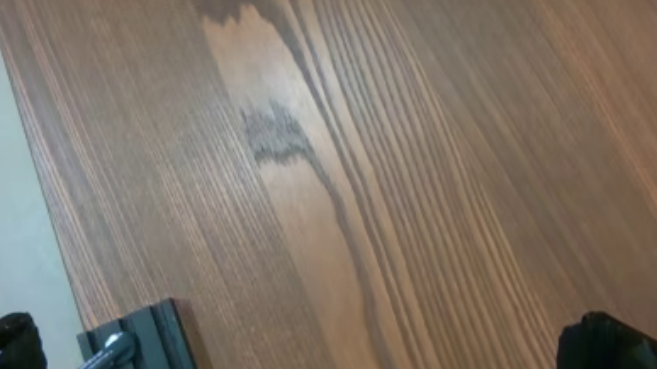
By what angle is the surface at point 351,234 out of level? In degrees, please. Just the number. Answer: 0
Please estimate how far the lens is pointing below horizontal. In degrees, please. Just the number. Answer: 73
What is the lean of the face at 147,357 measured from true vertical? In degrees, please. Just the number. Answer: 86
